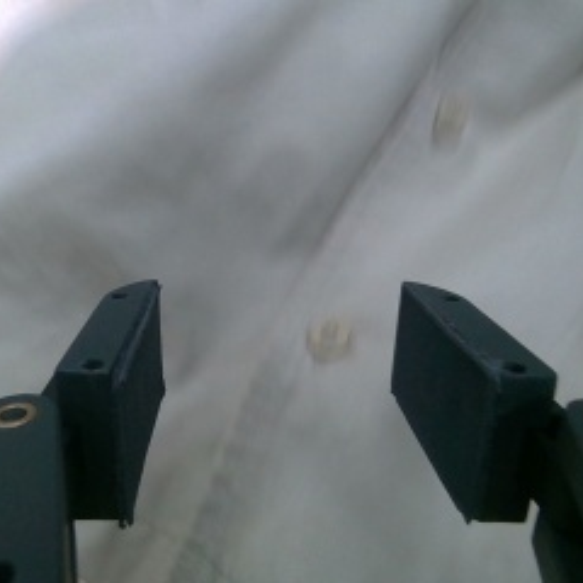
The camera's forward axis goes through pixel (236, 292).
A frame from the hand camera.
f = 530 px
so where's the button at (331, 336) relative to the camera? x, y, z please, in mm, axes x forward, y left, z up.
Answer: (143, -26, -12)
